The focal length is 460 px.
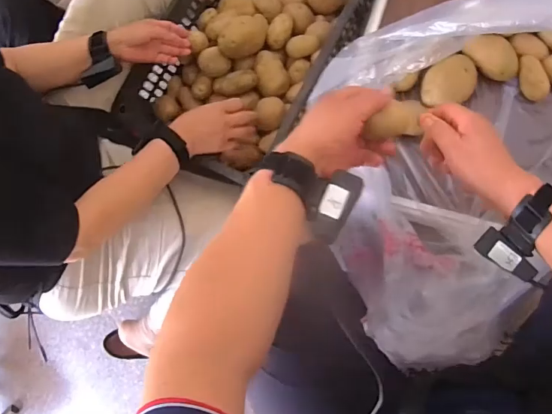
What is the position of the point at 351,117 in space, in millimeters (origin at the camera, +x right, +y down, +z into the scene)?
(77, -93, 470)

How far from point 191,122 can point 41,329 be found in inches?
37.50

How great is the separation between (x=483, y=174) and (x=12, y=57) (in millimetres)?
779

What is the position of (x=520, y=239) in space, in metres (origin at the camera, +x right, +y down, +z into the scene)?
(0.246, 0.035, 0.421)

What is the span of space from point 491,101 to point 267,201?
42.7cm

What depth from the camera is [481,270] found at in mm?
558

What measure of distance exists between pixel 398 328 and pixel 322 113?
0.992ft

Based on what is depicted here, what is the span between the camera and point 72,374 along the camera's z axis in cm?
117.1

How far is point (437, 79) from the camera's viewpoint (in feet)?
2.049

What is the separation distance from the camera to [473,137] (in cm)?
45.7

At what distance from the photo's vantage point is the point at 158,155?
2.181 ft

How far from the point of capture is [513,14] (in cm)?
46.6

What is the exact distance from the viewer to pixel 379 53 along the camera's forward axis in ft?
1.879

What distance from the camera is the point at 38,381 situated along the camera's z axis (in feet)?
4.011

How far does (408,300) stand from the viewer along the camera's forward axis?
1.926 feet

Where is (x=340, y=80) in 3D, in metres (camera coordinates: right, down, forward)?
(0.085, -0.171, 0.606)
